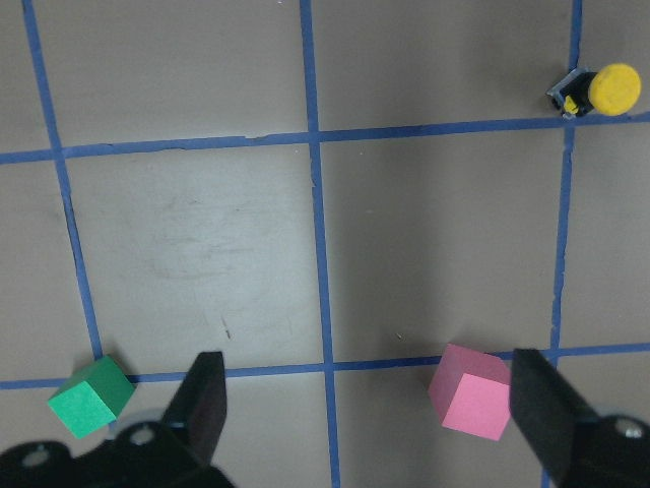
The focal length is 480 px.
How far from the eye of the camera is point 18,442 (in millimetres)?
519

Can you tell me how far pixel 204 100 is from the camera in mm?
431

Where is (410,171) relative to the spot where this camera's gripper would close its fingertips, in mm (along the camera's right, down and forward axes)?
(62, -106, 292)

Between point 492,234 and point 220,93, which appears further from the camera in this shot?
point 492,234

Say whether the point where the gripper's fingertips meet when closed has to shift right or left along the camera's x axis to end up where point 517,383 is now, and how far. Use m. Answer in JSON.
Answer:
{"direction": "right", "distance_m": 0.042}

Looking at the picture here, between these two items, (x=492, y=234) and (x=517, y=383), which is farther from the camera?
(x=492, y=234)

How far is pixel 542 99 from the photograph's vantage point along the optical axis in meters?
0.44

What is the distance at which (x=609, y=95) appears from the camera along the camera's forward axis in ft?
1.19

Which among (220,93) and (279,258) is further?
(279,258)

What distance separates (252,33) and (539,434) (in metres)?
0.40

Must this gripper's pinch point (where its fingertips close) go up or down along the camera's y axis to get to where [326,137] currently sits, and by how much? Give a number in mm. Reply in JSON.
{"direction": "up", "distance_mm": 136}

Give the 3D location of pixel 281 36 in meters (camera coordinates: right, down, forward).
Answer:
(-0.045, -0.182, 0.418)

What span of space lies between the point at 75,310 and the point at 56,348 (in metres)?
0.05

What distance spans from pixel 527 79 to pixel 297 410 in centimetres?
40.4

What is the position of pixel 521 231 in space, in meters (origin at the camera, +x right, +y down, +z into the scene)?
(0.186, -0.011, 0.469)

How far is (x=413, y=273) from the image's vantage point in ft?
1.57

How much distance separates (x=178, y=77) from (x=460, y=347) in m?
0.38

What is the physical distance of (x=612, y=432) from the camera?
0.318ft

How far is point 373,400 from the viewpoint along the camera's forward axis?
51.5 centimetres

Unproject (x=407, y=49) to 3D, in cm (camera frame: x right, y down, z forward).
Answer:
(6.6, -17.2, 42.3)

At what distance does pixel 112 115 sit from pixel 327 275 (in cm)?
25.0

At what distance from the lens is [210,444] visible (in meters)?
0.13

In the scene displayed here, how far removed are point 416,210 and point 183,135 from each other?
231 mm

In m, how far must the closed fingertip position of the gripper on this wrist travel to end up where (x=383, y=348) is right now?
0.35

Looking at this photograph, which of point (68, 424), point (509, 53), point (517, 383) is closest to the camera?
point (517, 383)

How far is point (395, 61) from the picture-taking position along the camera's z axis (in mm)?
425

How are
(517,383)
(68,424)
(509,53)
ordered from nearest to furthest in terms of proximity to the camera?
1. (517,383)
2. (509,53)
3. (68,424)
